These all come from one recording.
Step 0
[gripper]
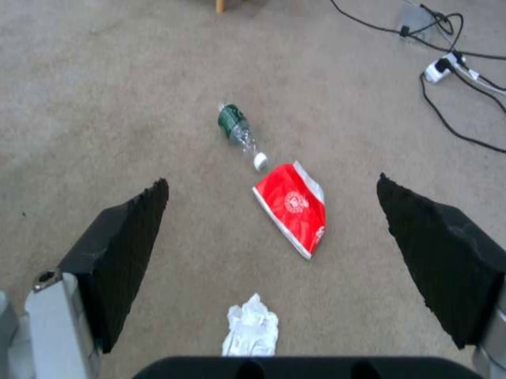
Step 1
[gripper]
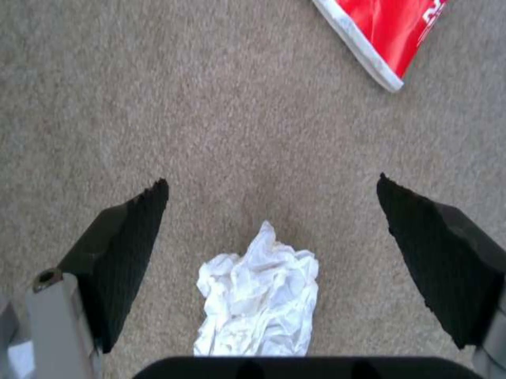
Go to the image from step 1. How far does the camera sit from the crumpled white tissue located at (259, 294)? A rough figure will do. 17 centimeters
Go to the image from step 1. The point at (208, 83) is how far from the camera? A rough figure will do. 19 centimeters
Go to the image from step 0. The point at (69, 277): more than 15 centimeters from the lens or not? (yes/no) no
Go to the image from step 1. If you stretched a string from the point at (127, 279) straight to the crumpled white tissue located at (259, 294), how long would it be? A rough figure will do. 10 centimeters
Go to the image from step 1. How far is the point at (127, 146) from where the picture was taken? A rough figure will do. 18 centimeters
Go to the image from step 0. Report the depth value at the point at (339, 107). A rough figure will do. 80 centimeters
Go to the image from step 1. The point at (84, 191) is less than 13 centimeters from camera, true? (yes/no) no
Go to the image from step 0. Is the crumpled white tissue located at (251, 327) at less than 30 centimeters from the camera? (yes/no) no
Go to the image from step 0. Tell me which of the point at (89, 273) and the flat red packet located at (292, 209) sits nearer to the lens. the point at (89, 273)
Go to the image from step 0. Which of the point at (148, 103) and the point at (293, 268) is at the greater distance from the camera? the point at (148, 103)
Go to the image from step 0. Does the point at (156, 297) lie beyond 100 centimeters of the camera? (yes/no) no
